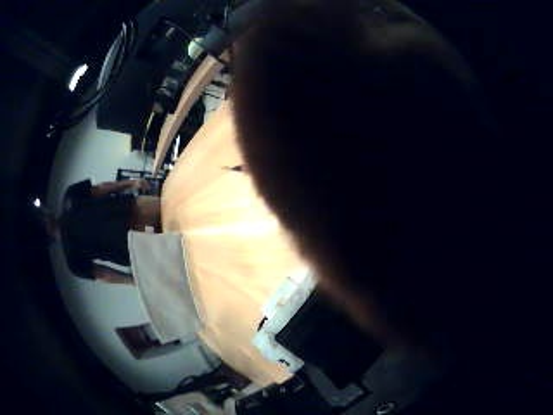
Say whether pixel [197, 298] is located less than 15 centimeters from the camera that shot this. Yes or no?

No.

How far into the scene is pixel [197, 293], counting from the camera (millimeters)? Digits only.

288

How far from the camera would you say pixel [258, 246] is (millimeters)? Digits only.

157

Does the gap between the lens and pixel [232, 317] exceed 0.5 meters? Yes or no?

No.

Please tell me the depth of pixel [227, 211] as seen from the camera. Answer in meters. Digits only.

0.196

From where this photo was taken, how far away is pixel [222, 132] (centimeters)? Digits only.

22.0

